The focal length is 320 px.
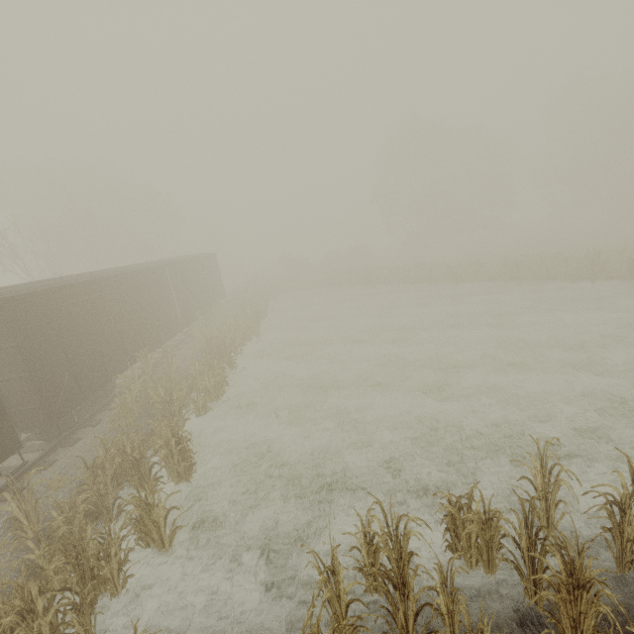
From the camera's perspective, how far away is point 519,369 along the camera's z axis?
12180mm

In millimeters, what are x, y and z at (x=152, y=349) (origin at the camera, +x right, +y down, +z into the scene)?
(-7451, 1454, 14320)

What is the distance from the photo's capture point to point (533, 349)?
13.6 metres

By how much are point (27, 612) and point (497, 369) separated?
1397cm

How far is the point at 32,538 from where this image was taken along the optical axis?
687 cm

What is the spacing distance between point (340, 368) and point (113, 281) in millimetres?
10142

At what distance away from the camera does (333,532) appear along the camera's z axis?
6645mm

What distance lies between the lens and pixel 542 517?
5.61 m

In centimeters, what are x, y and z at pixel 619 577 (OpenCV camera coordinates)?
(470, 404, 493)

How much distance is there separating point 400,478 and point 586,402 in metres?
6.46

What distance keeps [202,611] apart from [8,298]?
8579 millimetres

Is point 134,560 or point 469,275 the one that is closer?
point 134,560

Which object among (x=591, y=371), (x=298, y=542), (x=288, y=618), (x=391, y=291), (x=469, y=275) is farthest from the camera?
(x=391, y=291)

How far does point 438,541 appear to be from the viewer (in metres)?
6.04

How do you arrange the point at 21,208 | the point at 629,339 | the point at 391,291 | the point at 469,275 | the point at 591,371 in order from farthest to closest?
1. the point at 21,208
2. the point at 391,291
3. the point at 469,275
4. the point at 629,339
5. the point at 591,371

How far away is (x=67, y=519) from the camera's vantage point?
20.5 feet

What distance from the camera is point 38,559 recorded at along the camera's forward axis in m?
5.36

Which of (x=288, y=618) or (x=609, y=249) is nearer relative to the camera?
(x=288, y=618)

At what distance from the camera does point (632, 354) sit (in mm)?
11781

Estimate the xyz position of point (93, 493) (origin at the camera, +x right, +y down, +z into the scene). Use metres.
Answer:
(-5.16, 4.08, 7.32)

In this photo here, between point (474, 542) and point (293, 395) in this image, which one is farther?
point (293, 395)

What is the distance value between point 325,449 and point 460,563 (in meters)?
4.50
